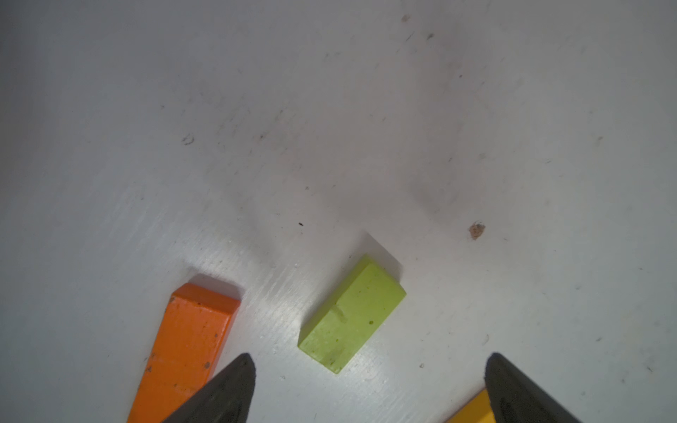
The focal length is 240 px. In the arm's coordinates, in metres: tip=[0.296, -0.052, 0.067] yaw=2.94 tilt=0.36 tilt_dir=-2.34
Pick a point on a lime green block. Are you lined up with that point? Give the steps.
Lime green block: pixel (367, 295)
Where the gripper would land: (343, 308)
Error right in the picture ≈ 0.014 m
Error up in the picture ≈ 0.006 m
Picture right, in the arm's axes = (cos(yaw), sin(yaw)) = (cos(2.94), sin(2.94)) = (-0.980, 0.200)
Picture up, in the arm's axes = (-sin(yaw), cos(yaw)) = (-0.200, -0.980)
Move = error right × picture right + error up × picture up = 0.014 × (-0.980, 0.200) + 0.006 × (-0.200, -0.980) = (-0.015, -0.003) m
Goal = tip + move = (0.296, -0.052) + (-0.015, -0.003) = (0.281, -0.055) m
Distance to move = √((-0.015)² + (-0.003)²) = 0.015 m
Lined up (within 0.02 m)? 0.015 < 0.02, so yes
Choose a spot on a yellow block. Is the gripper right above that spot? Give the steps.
Yellow block: pixel (476, 409)
Where the gripper would land: (343, 308)
Error right in the picture ≈ 0.093 m
Error up in the picture ≈ -0.082 m
Picture right, in the arm's axes = (cos(yaw), sin(yaw)) = (cos(2.94), sin(2.94)) = (-0.980, 0.200)
Picture up, in the arm's axes = (-sin(yaw), cos(yaw)) = (-0.200, -0.980)
Move = error right × picture right + error up × picture up = 0.093 × (-0.980, 0.200) + (-0.082) × (-0.200, -0.980) = (-0.075, 0.099) m
Goal = tip + move = (0.296, -0.052) + (-0.075, 0.099) = (0.221, 0.047) m
Distance to move = √((-0.075)² + 0.099²) = 0.124 m
Lined up (within 0.02 m)? 0.124 ≥ 0.02, so no
